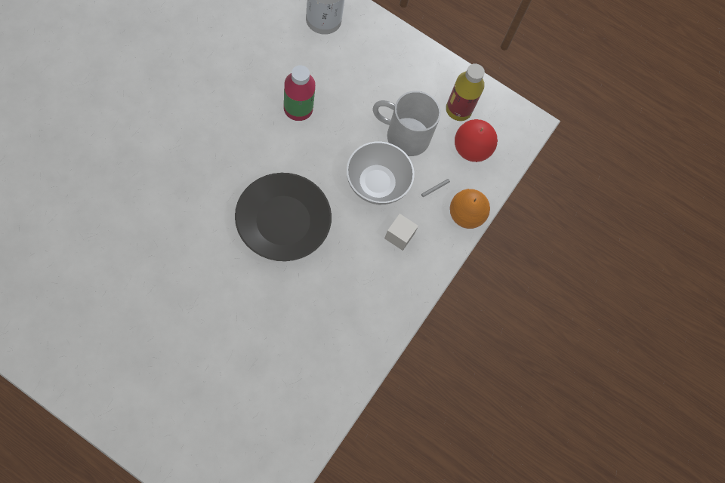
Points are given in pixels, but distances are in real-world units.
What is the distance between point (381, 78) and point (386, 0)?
134.8 cm

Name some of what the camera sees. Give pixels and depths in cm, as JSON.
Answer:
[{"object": "block", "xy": [401, 232], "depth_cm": 126.2}]

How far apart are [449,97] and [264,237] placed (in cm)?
42.1

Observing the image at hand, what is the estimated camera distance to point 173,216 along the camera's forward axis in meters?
1.266

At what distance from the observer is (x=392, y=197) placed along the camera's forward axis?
131.1 cm

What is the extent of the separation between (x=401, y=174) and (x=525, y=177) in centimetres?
122.0

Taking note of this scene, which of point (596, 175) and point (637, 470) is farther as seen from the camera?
point (596, 175)

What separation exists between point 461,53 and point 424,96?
1372 millimetres

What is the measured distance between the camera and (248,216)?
1270mm

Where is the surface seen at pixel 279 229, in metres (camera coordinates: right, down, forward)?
(-0.140, -0.021, 1.276)

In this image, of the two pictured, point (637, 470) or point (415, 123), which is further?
point (637, 470)

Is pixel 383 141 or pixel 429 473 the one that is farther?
pixel 429 473

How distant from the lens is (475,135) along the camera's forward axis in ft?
4.297

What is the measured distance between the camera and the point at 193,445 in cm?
114.0

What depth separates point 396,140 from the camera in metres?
1.329

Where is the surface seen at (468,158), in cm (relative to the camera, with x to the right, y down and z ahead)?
(18.6, -14.5, 133.4)

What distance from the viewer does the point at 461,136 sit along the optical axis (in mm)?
1322

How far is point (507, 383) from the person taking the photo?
2205 mm
